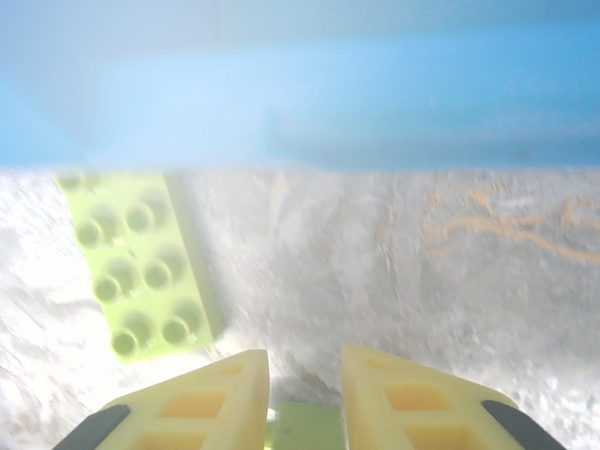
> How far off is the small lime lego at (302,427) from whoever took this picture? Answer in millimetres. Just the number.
99
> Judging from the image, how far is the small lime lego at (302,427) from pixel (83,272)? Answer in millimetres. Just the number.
83
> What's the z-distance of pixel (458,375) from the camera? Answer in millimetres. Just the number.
103
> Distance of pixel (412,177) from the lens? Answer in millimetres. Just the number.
99
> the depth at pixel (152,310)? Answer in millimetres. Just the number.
105
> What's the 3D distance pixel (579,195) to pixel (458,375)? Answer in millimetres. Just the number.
58
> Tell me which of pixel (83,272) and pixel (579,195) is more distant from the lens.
pixel (83,272)
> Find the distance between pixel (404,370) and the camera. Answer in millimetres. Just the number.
75
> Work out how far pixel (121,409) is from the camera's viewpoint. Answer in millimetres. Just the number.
62
